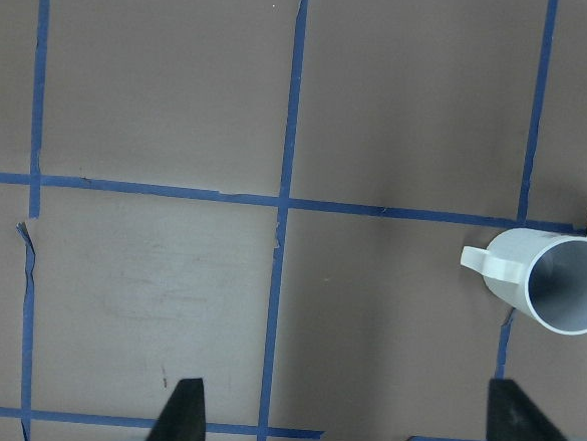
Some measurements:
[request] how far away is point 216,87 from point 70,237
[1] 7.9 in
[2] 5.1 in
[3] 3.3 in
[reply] [1] 7.9 in
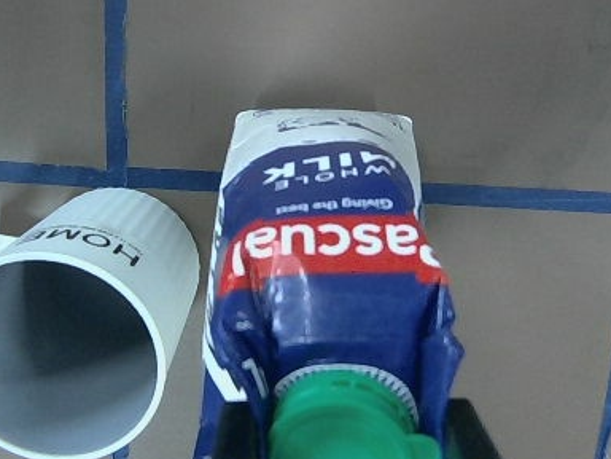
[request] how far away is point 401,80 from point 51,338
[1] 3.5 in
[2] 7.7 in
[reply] [2] 7.7 in
